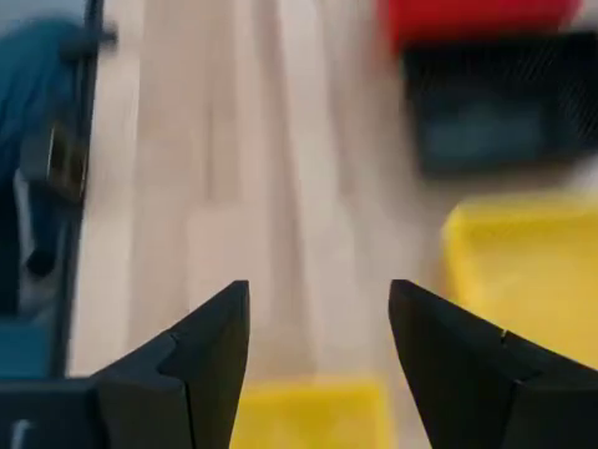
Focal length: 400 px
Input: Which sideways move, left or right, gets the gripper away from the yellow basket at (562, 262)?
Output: Left
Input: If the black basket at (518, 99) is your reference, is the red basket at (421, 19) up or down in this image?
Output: Up
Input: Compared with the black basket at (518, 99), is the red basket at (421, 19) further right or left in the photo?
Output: Left
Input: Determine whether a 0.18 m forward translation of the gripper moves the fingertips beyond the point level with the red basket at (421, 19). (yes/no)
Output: No
